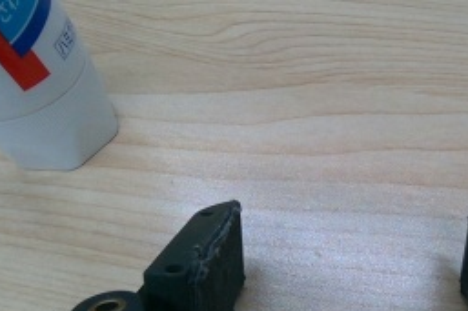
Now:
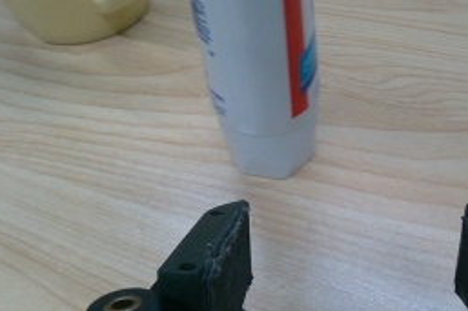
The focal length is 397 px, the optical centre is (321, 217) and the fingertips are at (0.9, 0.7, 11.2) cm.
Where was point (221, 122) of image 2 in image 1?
out of view
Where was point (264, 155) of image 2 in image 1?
[21, 143]
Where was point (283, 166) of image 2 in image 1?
[61, 154]
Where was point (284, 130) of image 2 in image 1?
[25, 108]
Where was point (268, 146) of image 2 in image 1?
[15, 131]
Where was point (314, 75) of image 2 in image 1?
[42, 28]
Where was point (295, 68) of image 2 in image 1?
out of view
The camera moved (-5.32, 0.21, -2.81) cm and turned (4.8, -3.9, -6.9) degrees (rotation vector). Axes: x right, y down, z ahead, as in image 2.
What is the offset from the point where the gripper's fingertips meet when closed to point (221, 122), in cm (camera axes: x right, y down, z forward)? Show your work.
Same point in image 1: out of view, so can't triangulate
Depth ≈ 14.1 cm
Right of the camera = (x - centre x) * depth / focal length = (221 - 321) * 14.1 / 397 = -3.6 cm
Down from the camera = (y - centre y) * depth / focal length = (122 - 217) * 14.1 / 397 = -3.4 cm
Offset = (right, down, depth) - fingertips = (-3.6, -3.4, 14.1) - (0.9, 0.7, 11.2) = (-4.5, -4.1, 2.9) cm
Between the fingers? no
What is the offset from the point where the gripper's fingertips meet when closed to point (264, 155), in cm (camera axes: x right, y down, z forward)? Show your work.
Same point in image 1: (21, 143)
Lens distortion: small
Corrected for the turn = (21, 143) rotated by (-4.8, 3.9, 6.9) degrees = (74, 148)
Shift in x = 74 - 264 = -190 px
Pixels from centre = 74 - 321 = -247 px
Depth = (focal length * move right - pixels from centre * move ahead) / shift = (397 * (-5.32) - (-247) * (-2.81)) / (-190) = (-2112.04 - 694.07) / (-190) = -2806.11 / (-190) = 14.8 cm
Right of the camera = (x - centre x) * depth / focal length = (264 - 321) * 14.8 / 397 = -2.1 cm
Down from the camera = (y - centre y) * depth / focal length = (155 - 217) * 14.8 / 397 = -2.3 cm
Offset = (right, down, depth) - fingertips = (-2.1, -2.3, 14.8) - (0.9, 0.7, 11.2) = (-3.0, -3.0, 3.6) cm
Between the fingers? no
